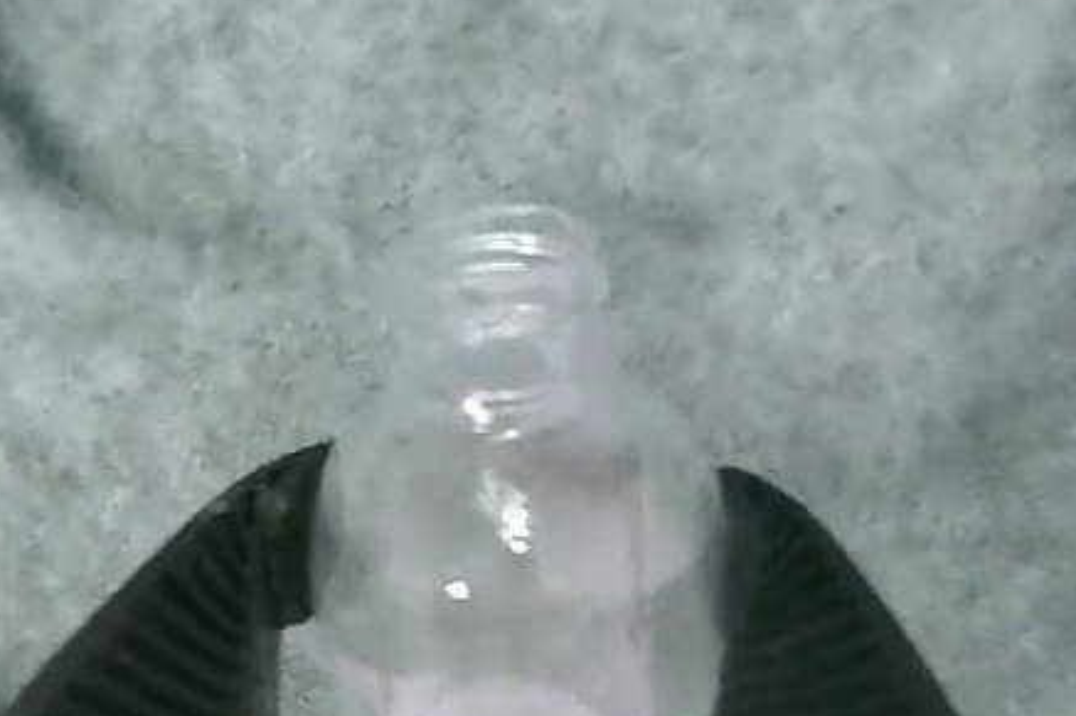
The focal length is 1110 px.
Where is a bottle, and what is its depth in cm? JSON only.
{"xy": [518, 542], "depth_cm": 11.9}
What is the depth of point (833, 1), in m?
0.11
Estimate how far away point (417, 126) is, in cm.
11.6
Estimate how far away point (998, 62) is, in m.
0.11
